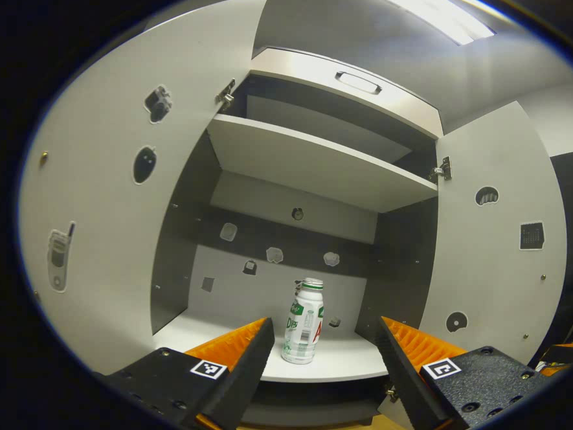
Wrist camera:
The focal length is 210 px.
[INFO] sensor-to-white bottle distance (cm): 32.0
